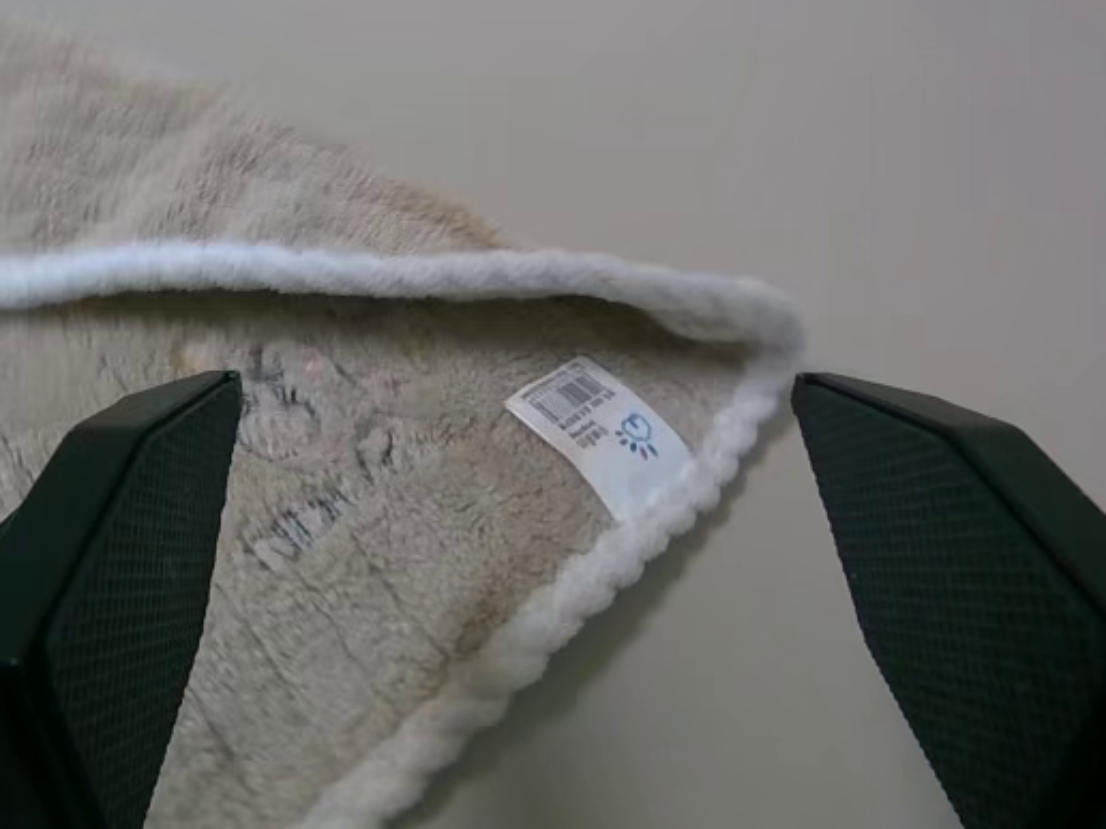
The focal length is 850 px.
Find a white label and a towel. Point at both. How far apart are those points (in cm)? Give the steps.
White label: pixel (584, 412), depth ≈ 17.4 cm
Towel: pixel (18, 228), depth ≈ 18.4 cm
Difference in the image plane ≈ 12.8 cm
Depth difference = 18.4 - 17.4 = 1.0 cm
Total distance = √(difference in the image plane² + depth difference²) = √(12.8² + 1.0²) = 12.8 cm
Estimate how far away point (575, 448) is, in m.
0.17
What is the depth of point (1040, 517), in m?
0.07
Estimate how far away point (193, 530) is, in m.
0.09
